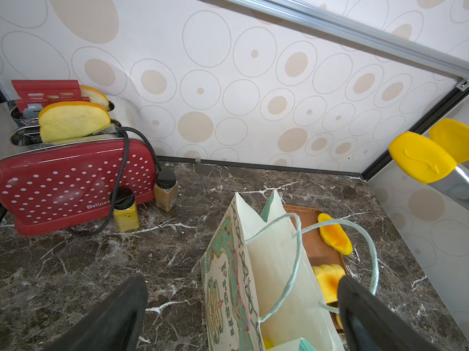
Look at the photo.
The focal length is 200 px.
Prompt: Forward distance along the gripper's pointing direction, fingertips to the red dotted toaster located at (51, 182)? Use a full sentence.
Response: To be level with the red dotted toaster located at (51, 182), the gripper must still advance 228 mm.

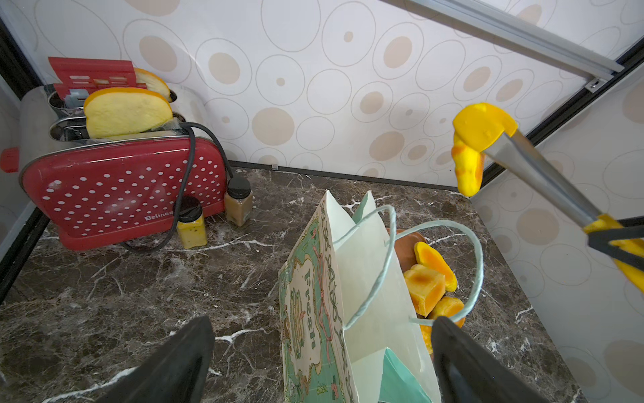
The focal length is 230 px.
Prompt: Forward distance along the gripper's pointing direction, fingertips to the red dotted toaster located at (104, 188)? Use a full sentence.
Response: To be level with the red dotted toaster located at (104, 188), the gripper must still advance 228 mm.

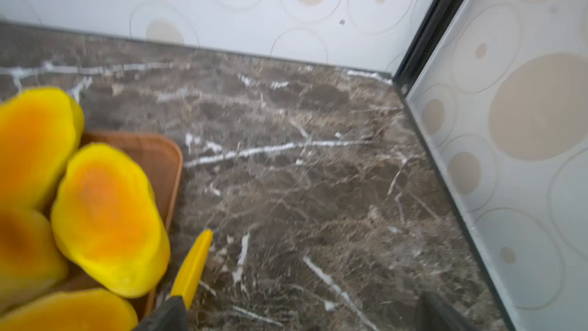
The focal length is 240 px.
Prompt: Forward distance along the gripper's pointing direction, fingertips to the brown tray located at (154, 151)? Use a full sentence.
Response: To be level with the brown tray located at (154, 151), the gripper must still advance 161 mm.

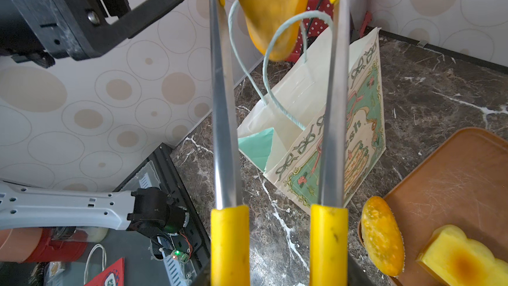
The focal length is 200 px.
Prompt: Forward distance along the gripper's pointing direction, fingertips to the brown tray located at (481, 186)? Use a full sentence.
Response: To be level with the brown tray located at (481, 186), the gripper must still advance 220 mm.

